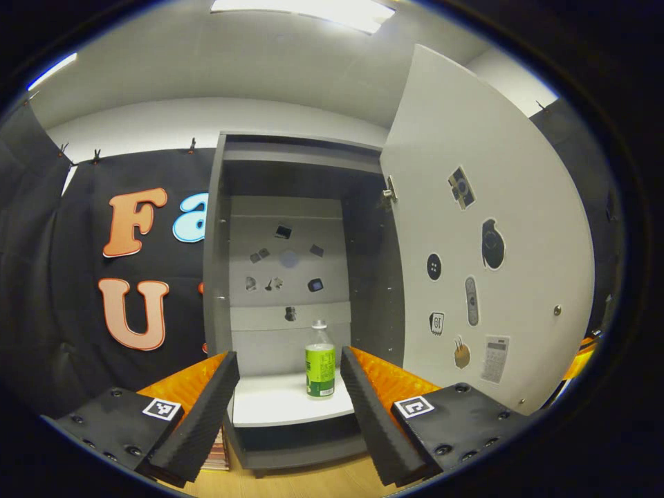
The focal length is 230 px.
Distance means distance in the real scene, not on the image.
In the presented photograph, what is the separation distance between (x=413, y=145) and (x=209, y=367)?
0.490m

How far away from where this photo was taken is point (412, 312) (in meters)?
0.393

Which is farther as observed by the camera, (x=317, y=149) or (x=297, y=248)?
(x=297, y=248)

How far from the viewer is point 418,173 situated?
381 millimetres

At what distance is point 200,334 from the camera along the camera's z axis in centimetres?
56.1

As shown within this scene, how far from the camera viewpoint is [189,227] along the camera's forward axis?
0.681 metres

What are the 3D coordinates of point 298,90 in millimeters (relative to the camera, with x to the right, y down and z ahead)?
(-209, -1686, 1545)

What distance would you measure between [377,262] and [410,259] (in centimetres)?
12.9

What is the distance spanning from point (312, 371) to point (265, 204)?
1.796 feet

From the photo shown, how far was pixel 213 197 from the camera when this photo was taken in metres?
0.311

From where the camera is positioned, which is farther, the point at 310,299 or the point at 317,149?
the point at 310,299

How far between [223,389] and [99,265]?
0.865 m

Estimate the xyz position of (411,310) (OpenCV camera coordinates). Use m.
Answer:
(0.159, 0.132, 0.399)

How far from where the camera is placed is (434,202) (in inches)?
13.78

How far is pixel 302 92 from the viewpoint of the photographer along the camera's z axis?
158.0cm

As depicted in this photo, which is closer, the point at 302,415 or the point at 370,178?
the point at 302,415

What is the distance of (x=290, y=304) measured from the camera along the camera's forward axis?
1.923 feet
